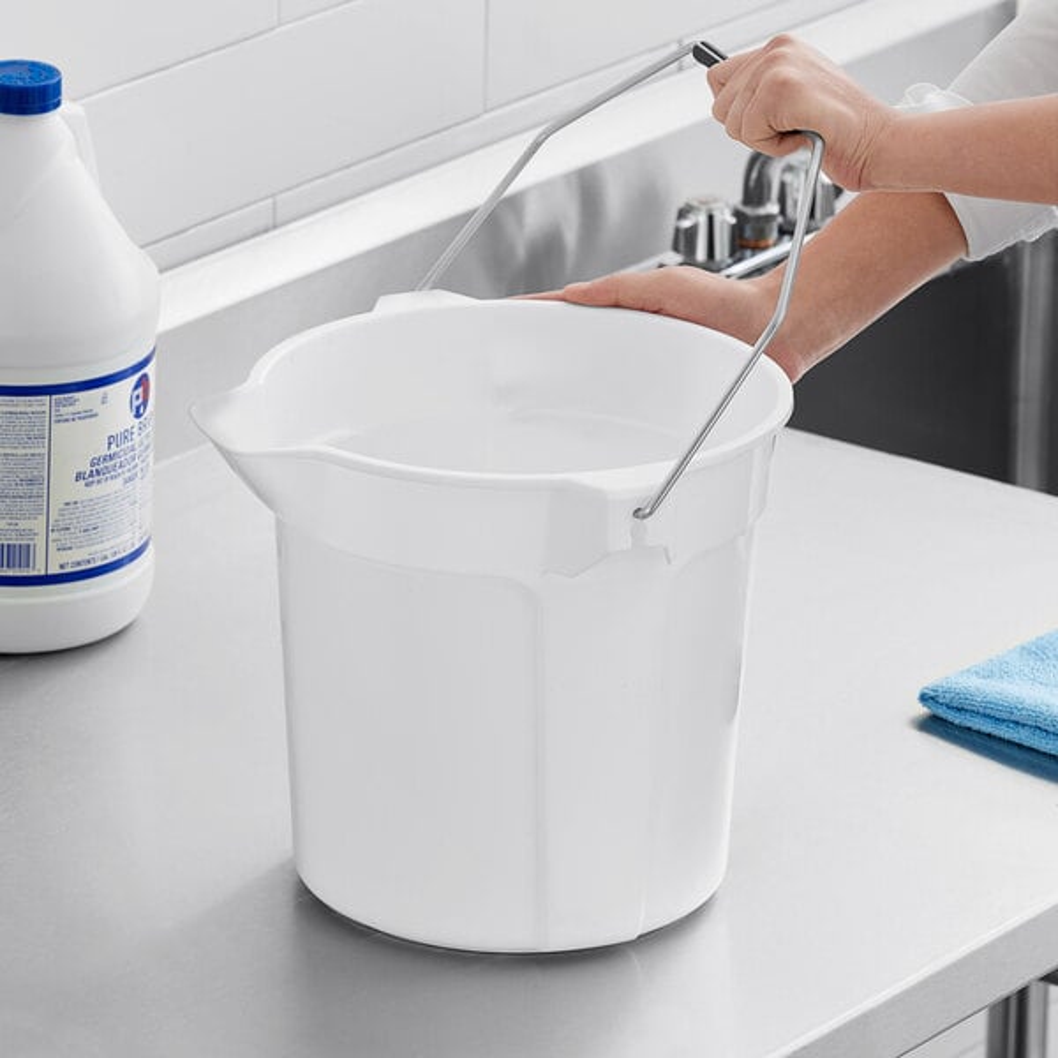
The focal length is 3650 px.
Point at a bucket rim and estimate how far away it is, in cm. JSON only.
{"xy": [503, 478], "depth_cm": 171.1}
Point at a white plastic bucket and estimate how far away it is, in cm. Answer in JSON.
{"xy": [506, 610], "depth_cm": 175.1}
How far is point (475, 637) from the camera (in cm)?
175.6
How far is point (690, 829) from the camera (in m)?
1.841
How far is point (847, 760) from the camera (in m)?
2.010
